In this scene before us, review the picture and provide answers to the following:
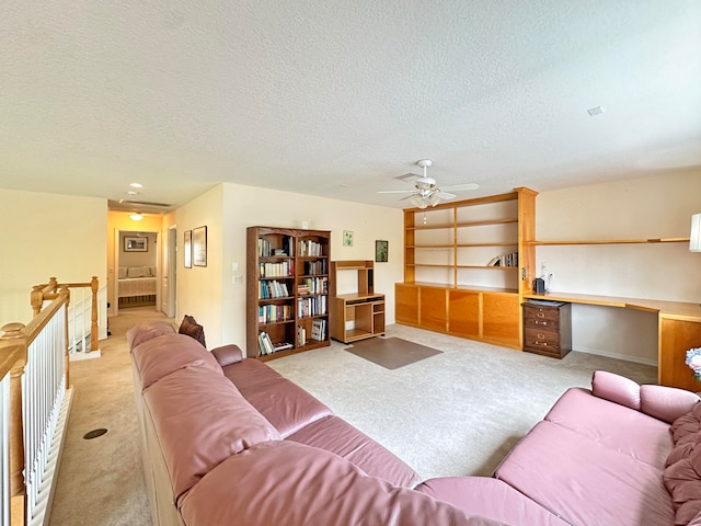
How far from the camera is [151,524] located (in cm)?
158

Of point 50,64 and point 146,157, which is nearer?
point 50,64

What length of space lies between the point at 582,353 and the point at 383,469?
436 centimetres

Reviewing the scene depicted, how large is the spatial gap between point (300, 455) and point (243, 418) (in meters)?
0.30

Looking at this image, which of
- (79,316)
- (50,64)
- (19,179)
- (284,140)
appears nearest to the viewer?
(50,64)

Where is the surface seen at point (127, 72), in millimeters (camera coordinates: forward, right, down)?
(1625, -1205, -1028)

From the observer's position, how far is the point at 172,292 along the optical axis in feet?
21.5

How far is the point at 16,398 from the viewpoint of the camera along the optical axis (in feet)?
3.91

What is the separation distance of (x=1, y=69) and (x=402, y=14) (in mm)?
2076

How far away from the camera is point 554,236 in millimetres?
4625

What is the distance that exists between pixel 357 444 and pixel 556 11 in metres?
2.15

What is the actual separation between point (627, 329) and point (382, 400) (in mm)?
3608

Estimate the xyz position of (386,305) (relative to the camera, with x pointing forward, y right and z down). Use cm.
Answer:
(596, 71, 84)

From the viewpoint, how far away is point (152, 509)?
1514 mm

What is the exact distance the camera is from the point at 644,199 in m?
3.89

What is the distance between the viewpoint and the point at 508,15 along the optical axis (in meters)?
1.25

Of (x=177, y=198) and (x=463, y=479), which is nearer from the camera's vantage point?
(x=463, y=479)

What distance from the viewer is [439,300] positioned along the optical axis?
5.47 m

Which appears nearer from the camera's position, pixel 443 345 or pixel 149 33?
pixel 149 33

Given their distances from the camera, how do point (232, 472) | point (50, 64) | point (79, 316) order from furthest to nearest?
1. point (79, 316)
2. point (50, 64)
3. point (232, 472)

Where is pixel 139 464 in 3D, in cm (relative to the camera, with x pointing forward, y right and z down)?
(204, -143, 136)

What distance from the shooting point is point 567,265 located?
15.0ft

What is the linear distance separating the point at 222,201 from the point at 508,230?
4.50 meters
